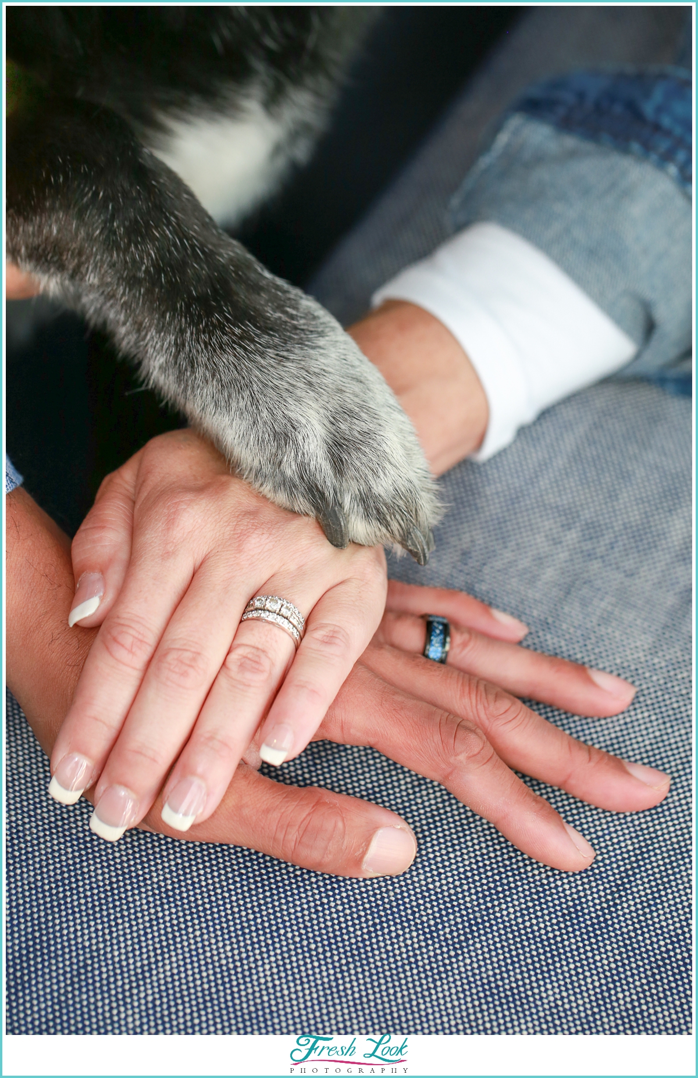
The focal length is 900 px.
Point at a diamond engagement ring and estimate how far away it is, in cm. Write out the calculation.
Position in the image: (276, 614)
Endpoints: (249, 602), (304, 627)
Span in the image = sqrt((304 - 249)**2 + (627 - 602)**2) = 60 px
Physical span ~ 1.8 cm
Depth = focal length * physical span / span in the image = 900 * 1.8 / 60 = 27.0 cm
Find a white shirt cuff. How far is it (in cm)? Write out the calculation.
Position in the image: (513, 324)
Endpoints: (434, 253), (587, 385)
Span in the image = sqrt((587 - 434)**2 + (385 - 253)**2) = 202 px
Physical span ~ 8.2 cm
Depth = focal length * physical span / span in the image = 900 * 8.2 / 202 = 36.5 cm
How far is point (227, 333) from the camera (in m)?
0.292
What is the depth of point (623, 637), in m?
0.324
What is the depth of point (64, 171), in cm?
30.2
